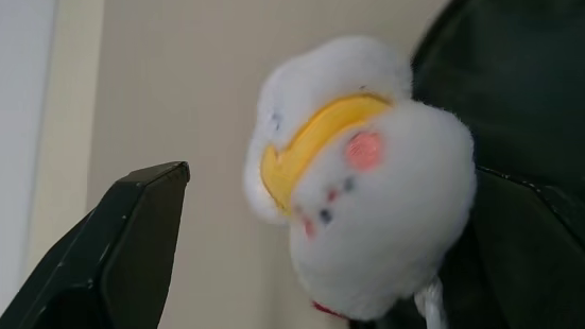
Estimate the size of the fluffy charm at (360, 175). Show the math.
Real size ≈ 6.6 cm
Edge pixels: (334, 313), (386, 45)
Size in the image = √((386 - 334)² + (313 - 45)²) = 273 px
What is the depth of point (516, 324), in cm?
7.9
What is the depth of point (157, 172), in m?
0.094
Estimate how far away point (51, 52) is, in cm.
53.6
